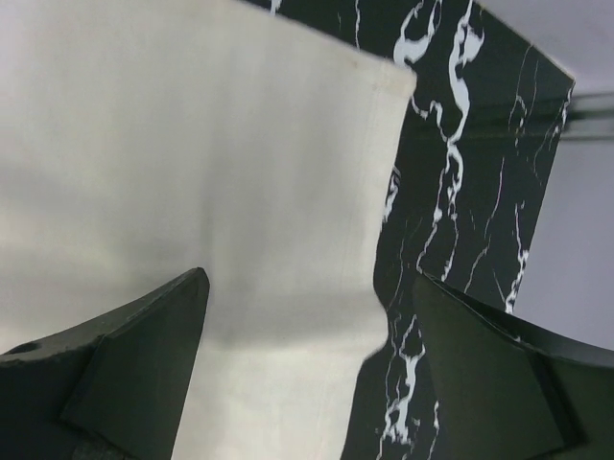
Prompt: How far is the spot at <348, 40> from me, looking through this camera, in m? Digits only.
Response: 0.17

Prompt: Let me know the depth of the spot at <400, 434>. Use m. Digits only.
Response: 0.25

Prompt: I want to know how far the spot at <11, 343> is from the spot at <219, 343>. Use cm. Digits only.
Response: 7

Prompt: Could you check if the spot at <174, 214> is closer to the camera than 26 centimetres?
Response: Yes.

